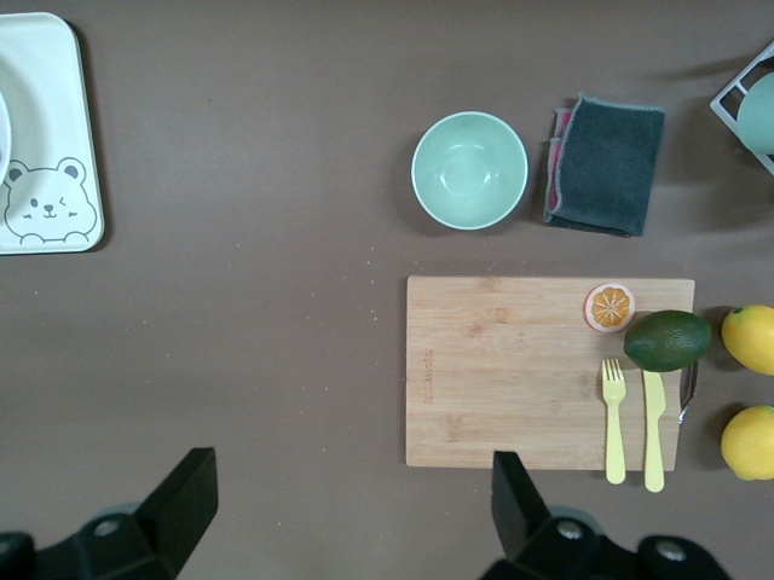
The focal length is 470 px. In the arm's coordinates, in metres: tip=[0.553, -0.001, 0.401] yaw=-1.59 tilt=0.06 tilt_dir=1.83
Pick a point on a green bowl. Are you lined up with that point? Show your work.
Green bowl: at (468, 166)
Going straight down, the gripper lands at: (397, 297)
Error right in the image ≈ 0.081 m
Error up in the image ≈ 0.150 m
Image right, in the arm's axes = (cos(yaw), sin(yaw)) = (cos(-1.59), sin(-1.59)) = (-0.019, -1.000)
Image up, in the arm's axes = (-sin(yaw), cos(yaw)) = (1.000, -0.019)
Move = error right · image right + error up · image up = 0.081 · (-0.019, -1.000) + 0.150 · (1.000, -0.019) = (0.148, -0.084) m
New position = tip + move = (0.553, -0.001) + (0.148, -0.084) = (0.701, -0.085) m
Distance to move = √(0.148² + (-0.084)²) = 0.170 m
Lined up (within 0.02 m)? 0.170 ≥ 0.02, so no
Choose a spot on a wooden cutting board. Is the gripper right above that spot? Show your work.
Wooden cutting board: at (503, 351)
Going straight down, the gripper lands at: (397, 297)
Error right in the image ≈ 0.125 m
Error up in the image ≈ -0.064 m
Image right, in the arm's axes = (cos(yaw), sin(yaw)) = (cos(-1.59), sin(-1.59)) = (-0.019, -1.000)
Image up, in the arm's axes = (-sin(yaw), cos(yaw)) = (1.000, -0.019)
Move = error right · image right + error up · image up = 0.125 · (-0.019, -1.000) + (-0.064) · (1.000, -0.019) = (-0.066, -0.124) m
New position = tip + move = (0.553, -0.001) + (-0.066, -0.124) = (0.487, -0.125) m
Distance to move = √((-0.066)² + (-0.124)²) = 0.140 m
Lined up (within 0.02 m)? 0.140 ≥ 0.02, so no
